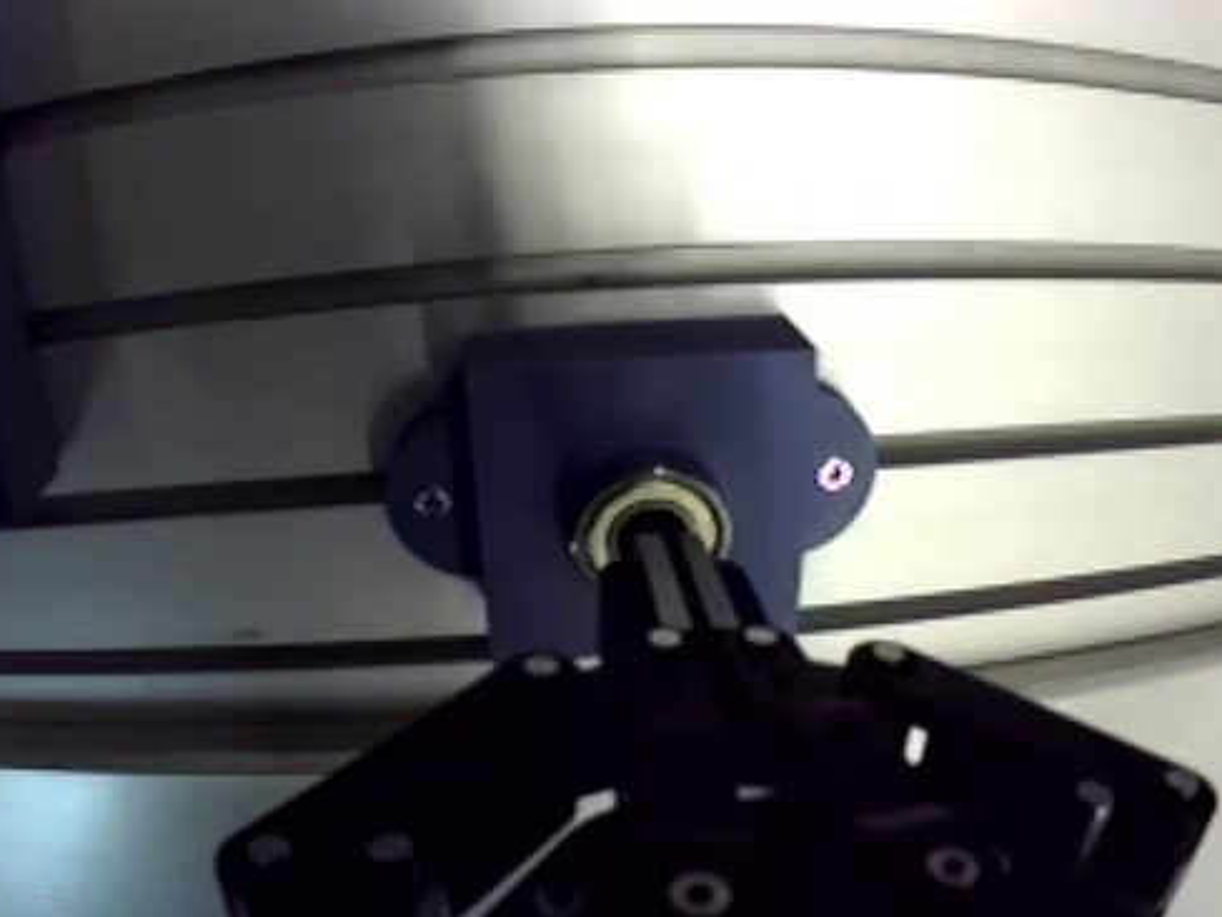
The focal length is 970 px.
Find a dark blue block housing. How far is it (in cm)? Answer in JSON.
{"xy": [544, 414], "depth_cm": 20.0}
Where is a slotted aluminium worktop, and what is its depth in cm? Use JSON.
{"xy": [1095, 339], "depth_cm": 21.6}
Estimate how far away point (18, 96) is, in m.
0.19
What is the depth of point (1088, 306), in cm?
21.3
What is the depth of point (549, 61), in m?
0.20
